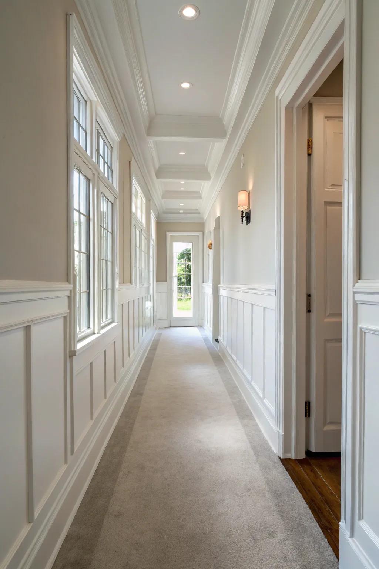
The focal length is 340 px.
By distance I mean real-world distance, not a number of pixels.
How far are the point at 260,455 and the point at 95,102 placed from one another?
2612 millimetres

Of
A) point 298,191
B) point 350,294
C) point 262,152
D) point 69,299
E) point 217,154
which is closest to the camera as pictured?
point 350,294

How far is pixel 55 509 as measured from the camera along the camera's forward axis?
1399mm

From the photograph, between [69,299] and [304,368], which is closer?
[69,299]

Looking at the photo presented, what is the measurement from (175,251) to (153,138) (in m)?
4.78

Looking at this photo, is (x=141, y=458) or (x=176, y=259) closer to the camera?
(x=141, y=458)

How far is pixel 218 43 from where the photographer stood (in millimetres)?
2523

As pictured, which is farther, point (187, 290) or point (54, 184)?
point (187, 290)

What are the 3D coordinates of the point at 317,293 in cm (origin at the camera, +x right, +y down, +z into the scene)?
(83, 6, 217)

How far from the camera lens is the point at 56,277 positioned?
59.2 inches

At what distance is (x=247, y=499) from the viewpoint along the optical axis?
68.2 inches

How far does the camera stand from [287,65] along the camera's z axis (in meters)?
2.10

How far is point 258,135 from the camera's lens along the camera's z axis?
9.27ft

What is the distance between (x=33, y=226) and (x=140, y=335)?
141 inches

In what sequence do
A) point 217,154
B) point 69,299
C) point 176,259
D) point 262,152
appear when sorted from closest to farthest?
point 69,299 < point 262,152 < point 217,154 < point 176,259

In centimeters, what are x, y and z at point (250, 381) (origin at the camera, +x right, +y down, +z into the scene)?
(57, 90, 312)

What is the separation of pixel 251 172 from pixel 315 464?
2.41 metres

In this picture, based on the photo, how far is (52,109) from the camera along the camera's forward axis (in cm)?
143

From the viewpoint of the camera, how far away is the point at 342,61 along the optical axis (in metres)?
2.22

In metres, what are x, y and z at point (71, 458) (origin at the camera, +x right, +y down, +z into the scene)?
(-0.58, 0.86, 1.66)

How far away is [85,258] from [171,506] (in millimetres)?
1497

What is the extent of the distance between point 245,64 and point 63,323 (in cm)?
242

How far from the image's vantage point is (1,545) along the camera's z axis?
987 mm
